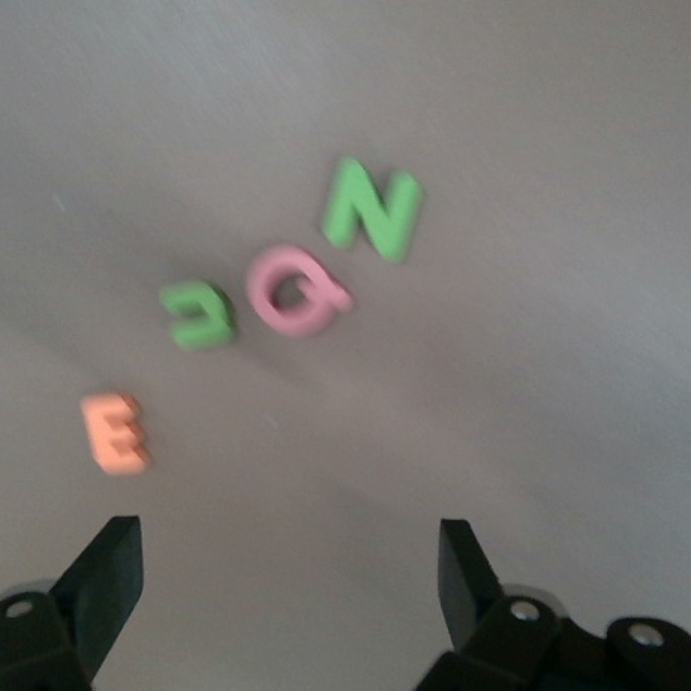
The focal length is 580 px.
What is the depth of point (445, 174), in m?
0.221
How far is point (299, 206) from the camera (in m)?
0.229
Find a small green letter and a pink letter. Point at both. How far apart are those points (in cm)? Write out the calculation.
Small green letter: pixel (355, 203), depth: about 21.9 cm
Pink letter: pixel (282, 263), depth: about 22.7 cm
Offset across the image: about 3.6 cm
Depth offset = 22.7 - 21.9 = 0.8 cm
Straight-line distance = sqrt(offset across the image^2 + depth offset^2) = sqrt(3.6^2 + 0.8^2) = 3.7 cm
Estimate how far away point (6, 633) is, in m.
0.100
